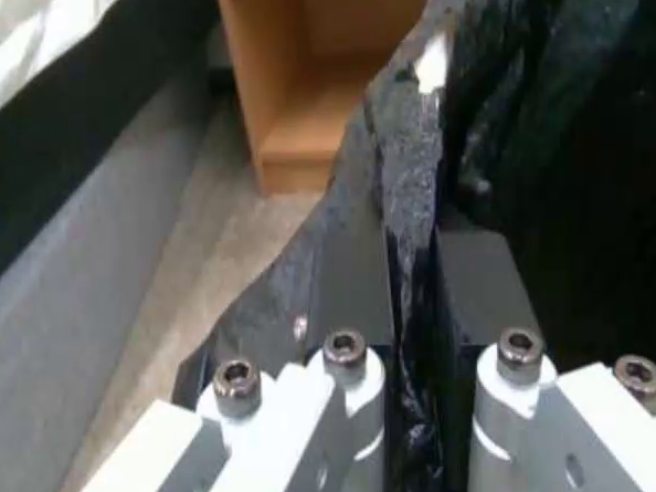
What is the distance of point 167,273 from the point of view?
83.5 centimetres

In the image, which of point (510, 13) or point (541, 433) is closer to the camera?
point (541, 433)

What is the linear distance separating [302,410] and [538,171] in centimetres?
12.9

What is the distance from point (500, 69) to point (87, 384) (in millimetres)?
632

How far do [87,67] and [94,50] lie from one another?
20 millimetres

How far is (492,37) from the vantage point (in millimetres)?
146

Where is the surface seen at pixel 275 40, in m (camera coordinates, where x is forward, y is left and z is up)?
(0.935, 0.090, 0.268)

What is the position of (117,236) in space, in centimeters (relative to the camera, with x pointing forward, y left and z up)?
(74.1, 28.2, 1.1)

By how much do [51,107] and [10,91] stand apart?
104 millimetres

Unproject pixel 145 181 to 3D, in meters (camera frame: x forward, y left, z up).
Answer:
(0.823, 0.273, 0.073)

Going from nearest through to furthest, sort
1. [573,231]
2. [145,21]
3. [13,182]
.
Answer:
[573,231]
[13,182]
[145,21]

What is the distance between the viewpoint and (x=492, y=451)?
0.291ft

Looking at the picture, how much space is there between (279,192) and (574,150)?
0.764 meters

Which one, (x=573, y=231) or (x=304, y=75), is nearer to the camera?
(x=573, y=231)

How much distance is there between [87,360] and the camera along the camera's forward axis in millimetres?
665

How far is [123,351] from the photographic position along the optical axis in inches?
29.16

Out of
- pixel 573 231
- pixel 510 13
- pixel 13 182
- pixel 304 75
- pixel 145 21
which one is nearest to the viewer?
pixel 510 13

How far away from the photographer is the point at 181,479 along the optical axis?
0.078 metres

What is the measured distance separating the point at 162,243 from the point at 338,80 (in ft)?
1.277

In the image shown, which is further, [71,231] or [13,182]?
[71,231]

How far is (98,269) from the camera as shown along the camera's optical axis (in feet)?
2.282

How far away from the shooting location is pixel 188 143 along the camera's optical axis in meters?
1.012

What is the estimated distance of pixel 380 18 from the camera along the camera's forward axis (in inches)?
41.23
